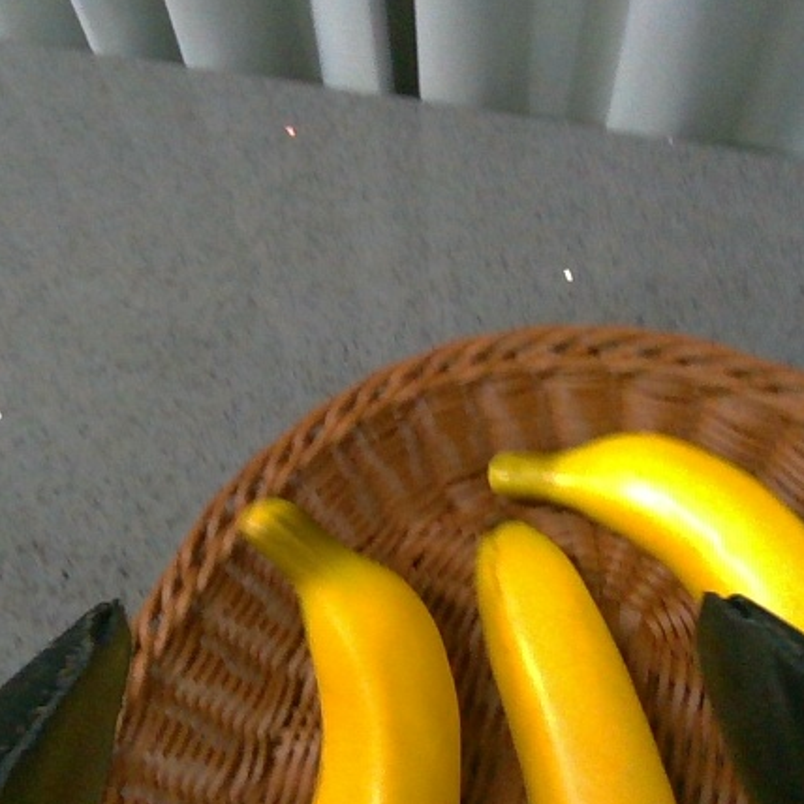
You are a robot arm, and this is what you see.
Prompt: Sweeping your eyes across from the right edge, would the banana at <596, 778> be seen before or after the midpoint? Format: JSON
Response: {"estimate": "before"}

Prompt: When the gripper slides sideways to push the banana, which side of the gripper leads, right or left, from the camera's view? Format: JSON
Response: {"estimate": "right"}

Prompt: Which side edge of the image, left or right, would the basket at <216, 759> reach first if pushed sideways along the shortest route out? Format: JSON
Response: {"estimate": "left"}

